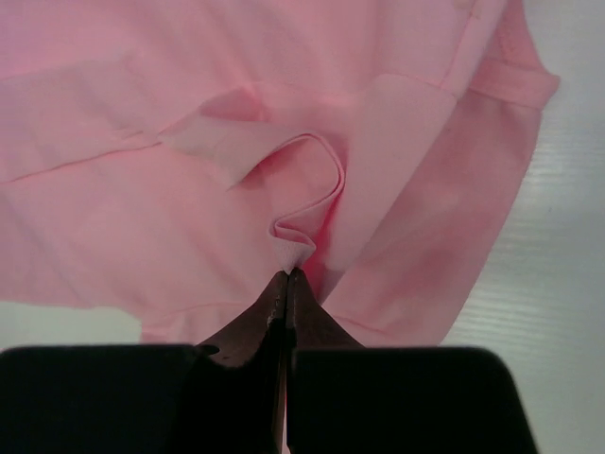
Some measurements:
- how about point column 544, row 13, is it farther than 250 mm from the camera
= no
- Depth of point column 85, row 245 from the viewer? (in mm) No need to be exact. Leave out the unit.
= 246
- what is distance of point column 209, row 153 to the camera
(in mm) No need to be exact. Leave out the unit.
= 204
- How much more distant than point column 591, row 178 is point column 233, row 271? (in mm) No need to be exact. Leave out the unit.
= 57
- How far into the scene is point column 83, row 222, counting from the camera? (in mm) No need to be exact. Leave out the unit.
= 244
- How far do you reckon point column 591, row 178 is from point column 233, row 271? (in mm) No need to be exact. Leave out the unit.
= 185
- How far apart are point column 209, row 153 and point column 85, row 245 in real space, point to point? (in mm) No need to be exact. Leave out the unit.
= 114
